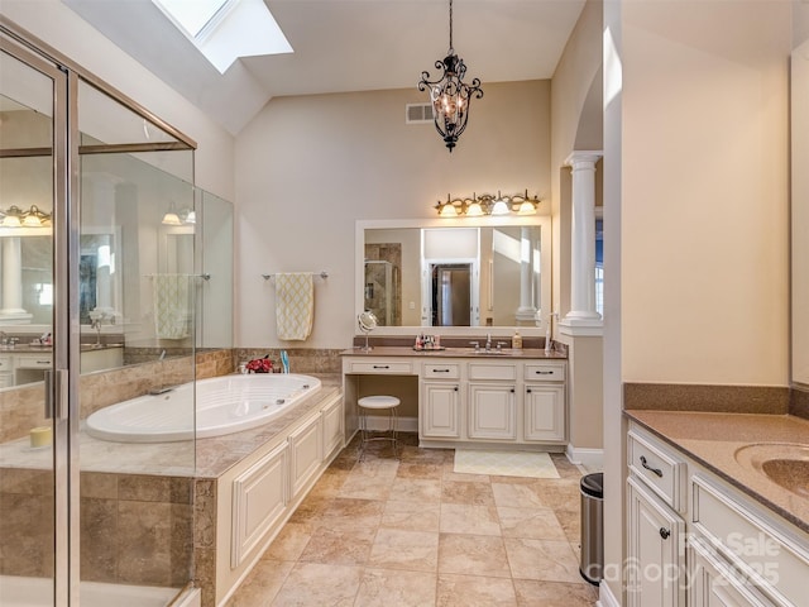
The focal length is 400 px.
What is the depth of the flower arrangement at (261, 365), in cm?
380.9
